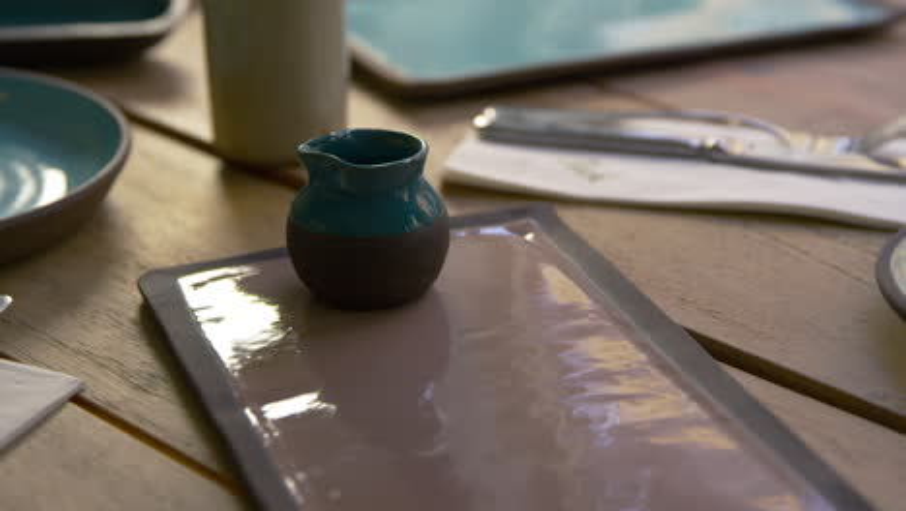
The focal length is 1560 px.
Tell me the width of the teal glazed pitcher at x=366, y=219 in the real world. [cm] Leave out the unit. 6.1
I'd like the real length of the unglazed brown pottery base at x=368, y=264, please. [cm] Leave out the unit. 5.6
